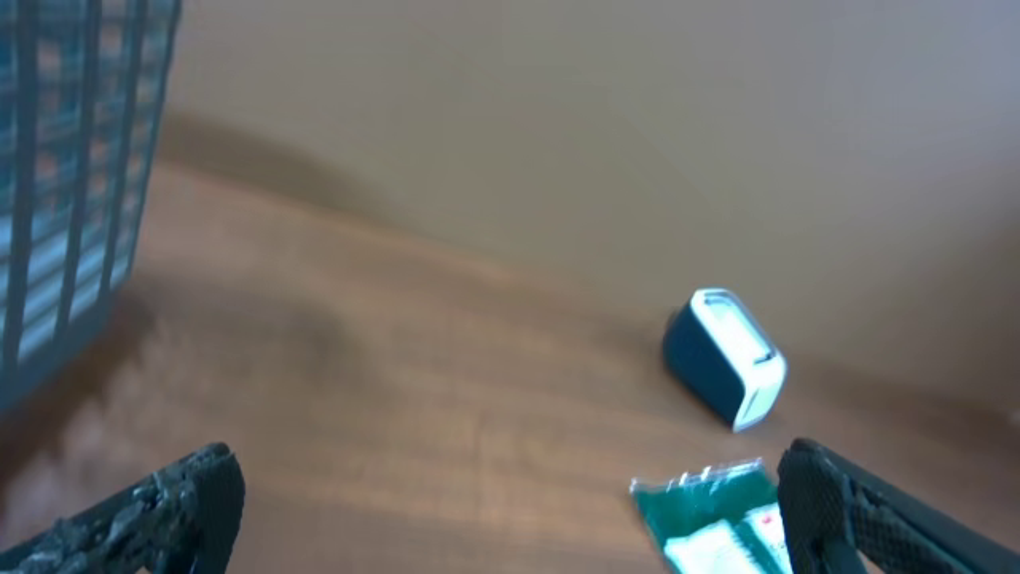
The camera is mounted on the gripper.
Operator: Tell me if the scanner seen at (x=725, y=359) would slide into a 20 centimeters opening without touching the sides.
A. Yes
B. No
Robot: A
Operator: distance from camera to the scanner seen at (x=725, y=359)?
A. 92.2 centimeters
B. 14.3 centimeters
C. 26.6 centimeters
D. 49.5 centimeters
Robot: D
